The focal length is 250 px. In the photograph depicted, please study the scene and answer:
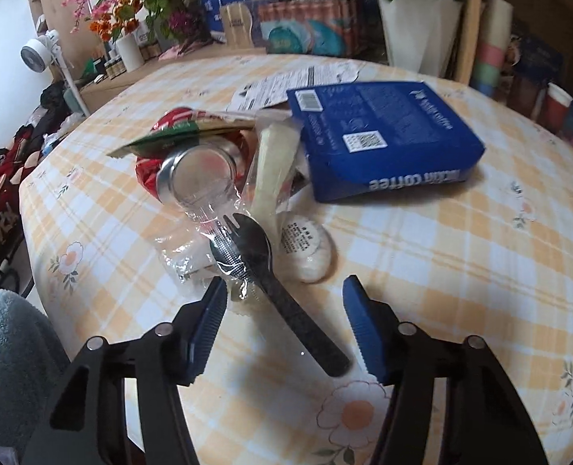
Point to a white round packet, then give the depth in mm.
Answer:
[305, 247], 145 mm

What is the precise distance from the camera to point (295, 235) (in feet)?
0.491

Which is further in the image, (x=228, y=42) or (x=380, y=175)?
(x=228, y=42)

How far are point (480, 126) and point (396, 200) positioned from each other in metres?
0.214

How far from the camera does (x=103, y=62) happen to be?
0.987m

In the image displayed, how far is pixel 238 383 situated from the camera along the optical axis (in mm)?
116

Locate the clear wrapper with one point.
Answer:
(205,244)

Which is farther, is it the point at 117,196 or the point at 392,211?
the point at 117,196

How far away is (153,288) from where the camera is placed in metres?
0.153

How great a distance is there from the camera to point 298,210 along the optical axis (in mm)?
178

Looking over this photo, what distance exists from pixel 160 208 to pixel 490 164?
1.076ft

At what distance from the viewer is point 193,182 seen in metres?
0.157

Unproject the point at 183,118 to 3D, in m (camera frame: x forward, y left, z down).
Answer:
(0.188, 0.090, -0.099)

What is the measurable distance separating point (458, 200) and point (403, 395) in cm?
17.6

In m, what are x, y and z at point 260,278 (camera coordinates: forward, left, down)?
(0.120, 0.013, 0.023)

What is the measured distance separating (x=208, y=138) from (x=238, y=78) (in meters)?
0.290

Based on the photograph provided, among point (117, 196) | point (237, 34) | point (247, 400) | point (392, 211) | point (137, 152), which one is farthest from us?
point (237, 34)

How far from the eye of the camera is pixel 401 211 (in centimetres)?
16.8

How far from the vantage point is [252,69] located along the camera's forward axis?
1.240 ft

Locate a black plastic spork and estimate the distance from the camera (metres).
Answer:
[281, 296], 0.118 metres
